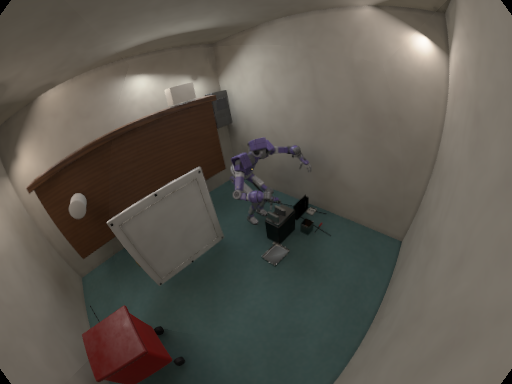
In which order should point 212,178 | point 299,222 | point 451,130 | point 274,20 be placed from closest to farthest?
1. point 451,130
2. point 274,20
3. point 299,222
4. point 212,178

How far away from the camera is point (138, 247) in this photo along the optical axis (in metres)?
1.427

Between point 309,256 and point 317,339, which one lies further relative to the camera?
point 309,256

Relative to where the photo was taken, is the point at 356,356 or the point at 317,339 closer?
the point at 356,356

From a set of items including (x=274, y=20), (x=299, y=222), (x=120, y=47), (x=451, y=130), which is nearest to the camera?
(x=451, y=130)

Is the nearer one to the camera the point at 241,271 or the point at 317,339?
the point at 317,339

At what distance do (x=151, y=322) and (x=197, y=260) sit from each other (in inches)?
36.56

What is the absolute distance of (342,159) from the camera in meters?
1.927

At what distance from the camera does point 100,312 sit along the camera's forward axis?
1.380m

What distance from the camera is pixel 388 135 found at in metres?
1.413

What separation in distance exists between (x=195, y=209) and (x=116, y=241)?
5.303 feet

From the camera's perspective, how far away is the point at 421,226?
43.80 inches

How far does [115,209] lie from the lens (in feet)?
5.861

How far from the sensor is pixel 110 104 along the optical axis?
5.322ft

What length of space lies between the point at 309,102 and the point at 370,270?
192.5 cm

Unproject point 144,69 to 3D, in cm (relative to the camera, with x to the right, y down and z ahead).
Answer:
(-143.6, -157.7, 175.2)

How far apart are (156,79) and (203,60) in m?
0.806

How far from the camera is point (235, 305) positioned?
1550mm

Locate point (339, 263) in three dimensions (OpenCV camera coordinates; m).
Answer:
(0.887, 0.759, 1.758)

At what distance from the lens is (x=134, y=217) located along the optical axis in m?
1.339

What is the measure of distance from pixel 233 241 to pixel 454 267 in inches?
84.99

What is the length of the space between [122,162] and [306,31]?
241.9 centimetres

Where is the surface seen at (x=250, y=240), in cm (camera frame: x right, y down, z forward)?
(-6.7, 58.9, 222.7)
